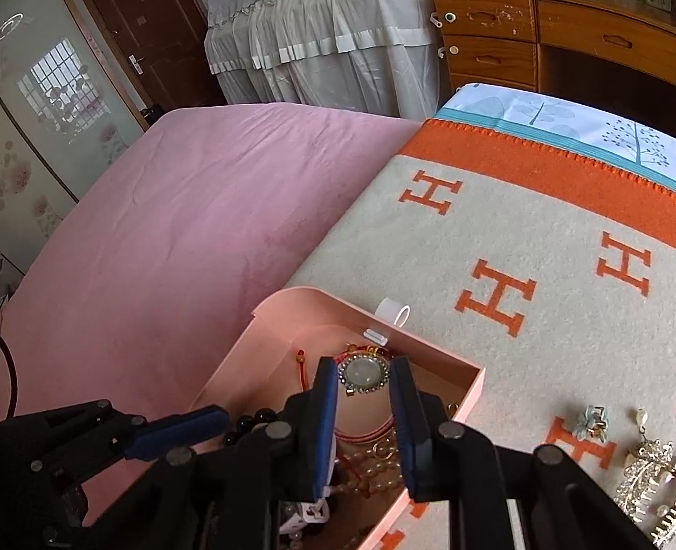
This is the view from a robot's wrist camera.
Q1. Which is closest to the camera between the round pendant at (364, 375) and the spot at (393, 79)? Answer in a sentence.
A1. Comparing the round pendant at (364, 375) and the spot at (393, 79), the smaller distance from the camera belongs to the round pendant at (364, 375).

Q2. i need the depth for the blanket at (549, 232)
I need it in m. Answer in a sentence.
A2. The camera is separated from the blanket at (549, 232) by 0.209 metres.

Q3. From this vantage point, how far off is the spot at (358, 76) (m)? Answer in a sentence.
A3. The distance from the camera to the spot at (358, 76) is 1.127 metres.

Q4. am i right that the spot at (86, 303) is further from camera than the spot at (427, 405)
A4. yes

